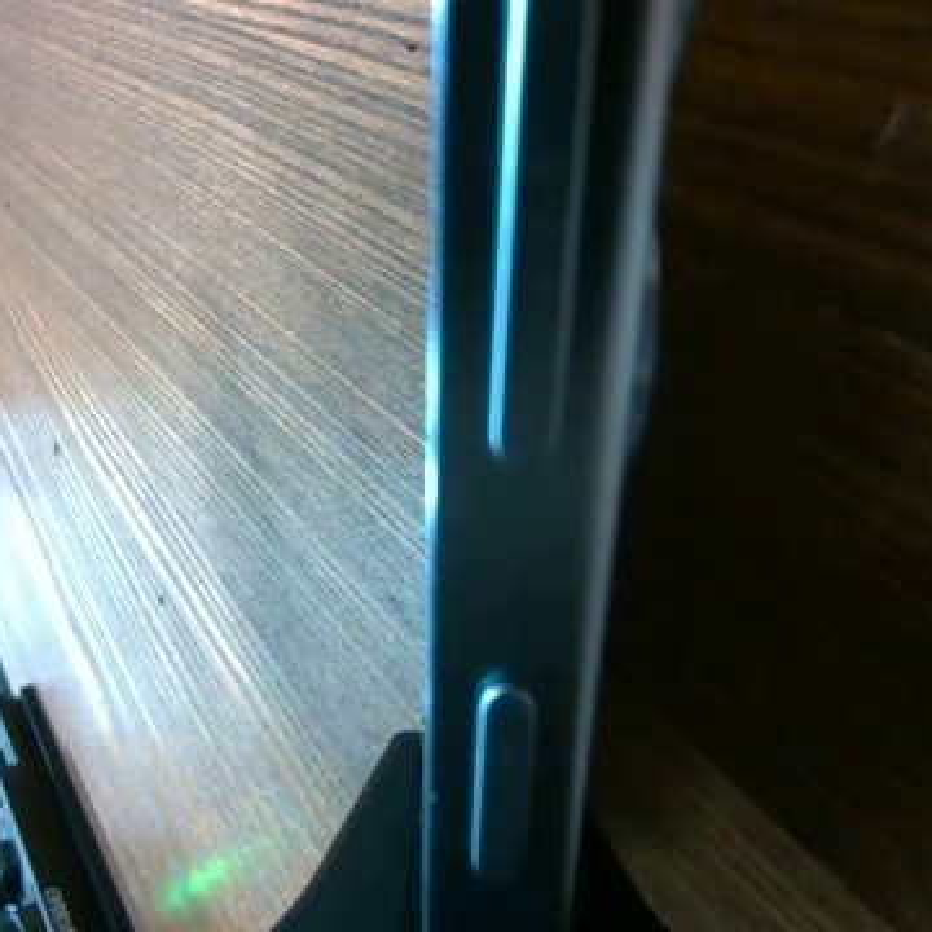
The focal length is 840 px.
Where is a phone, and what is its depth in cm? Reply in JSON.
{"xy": [552, 68], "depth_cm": 4.6}
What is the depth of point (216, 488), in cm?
19.7
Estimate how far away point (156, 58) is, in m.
0.18
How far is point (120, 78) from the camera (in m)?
0.20
